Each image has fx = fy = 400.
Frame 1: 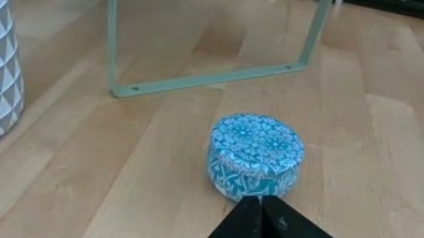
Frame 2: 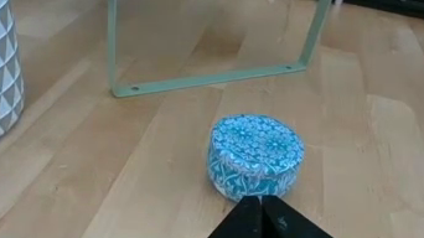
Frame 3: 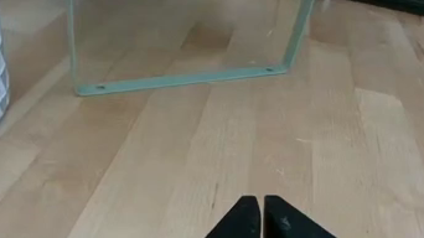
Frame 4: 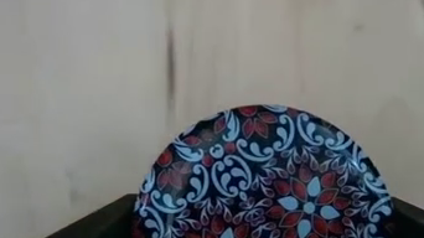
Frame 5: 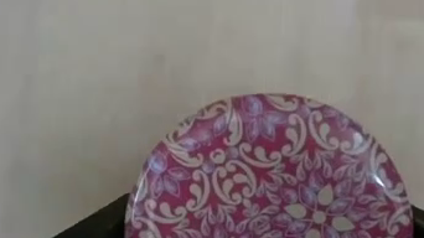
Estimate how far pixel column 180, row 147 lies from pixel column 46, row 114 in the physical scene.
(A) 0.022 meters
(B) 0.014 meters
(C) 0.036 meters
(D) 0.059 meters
D
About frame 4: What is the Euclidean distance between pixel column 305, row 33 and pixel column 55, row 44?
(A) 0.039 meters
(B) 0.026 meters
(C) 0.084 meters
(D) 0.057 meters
C
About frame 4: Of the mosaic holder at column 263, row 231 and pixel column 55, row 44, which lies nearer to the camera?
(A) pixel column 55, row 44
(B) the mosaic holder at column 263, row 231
B
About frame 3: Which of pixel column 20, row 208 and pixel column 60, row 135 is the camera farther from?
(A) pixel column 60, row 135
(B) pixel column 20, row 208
A
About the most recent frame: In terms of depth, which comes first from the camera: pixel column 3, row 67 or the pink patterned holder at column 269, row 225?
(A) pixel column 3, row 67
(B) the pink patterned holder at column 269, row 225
B
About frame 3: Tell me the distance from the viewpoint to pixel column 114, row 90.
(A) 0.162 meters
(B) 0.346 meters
B
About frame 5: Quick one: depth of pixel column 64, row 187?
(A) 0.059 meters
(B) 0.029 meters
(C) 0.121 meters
C
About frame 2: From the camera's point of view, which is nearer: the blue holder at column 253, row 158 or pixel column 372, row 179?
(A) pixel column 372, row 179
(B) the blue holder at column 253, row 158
B
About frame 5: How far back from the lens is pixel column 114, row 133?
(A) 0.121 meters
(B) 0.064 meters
A
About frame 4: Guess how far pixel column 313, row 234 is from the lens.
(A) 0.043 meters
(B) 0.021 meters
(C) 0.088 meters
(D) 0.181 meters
C
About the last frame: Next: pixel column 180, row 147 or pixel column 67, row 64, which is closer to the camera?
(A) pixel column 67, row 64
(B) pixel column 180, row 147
B
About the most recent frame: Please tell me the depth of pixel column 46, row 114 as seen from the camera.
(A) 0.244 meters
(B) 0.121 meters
B
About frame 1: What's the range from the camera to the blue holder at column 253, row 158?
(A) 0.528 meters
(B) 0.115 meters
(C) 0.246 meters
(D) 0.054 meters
C
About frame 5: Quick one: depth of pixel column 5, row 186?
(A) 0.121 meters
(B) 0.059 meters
A
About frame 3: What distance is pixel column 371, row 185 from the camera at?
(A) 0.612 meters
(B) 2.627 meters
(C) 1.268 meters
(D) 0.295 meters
D
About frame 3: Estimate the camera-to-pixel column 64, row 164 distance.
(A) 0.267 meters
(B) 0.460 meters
A
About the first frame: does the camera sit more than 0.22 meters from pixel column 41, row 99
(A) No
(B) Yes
B
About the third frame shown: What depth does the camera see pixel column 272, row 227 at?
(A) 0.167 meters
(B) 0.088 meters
B
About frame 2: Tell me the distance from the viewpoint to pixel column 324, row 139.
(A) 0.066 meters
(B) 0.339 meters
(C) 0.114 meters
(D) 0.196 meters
B
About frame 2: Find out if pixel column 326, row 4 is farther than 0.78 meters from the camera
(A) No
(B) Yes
A
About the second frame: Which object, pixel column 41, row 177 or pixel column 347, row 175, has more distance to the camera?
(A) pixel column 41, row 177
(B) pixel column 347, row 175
B
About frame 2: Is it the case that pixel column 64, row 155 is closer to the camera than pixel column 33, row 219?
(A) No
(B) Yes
A
